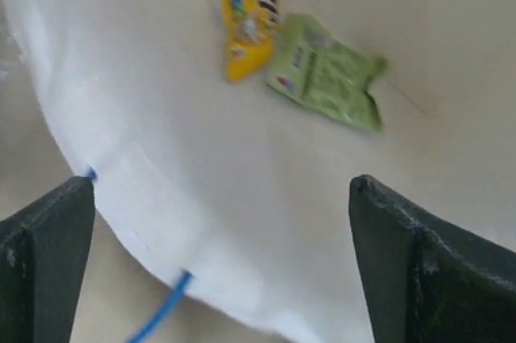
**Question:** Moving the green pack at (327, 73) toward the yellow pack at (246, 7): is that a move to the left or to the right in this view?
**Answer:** left

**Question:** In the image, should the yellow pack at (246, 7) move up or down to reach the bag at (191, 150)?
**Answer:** down

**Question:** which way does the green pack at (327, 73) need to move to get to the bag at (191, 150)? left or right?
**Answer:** left

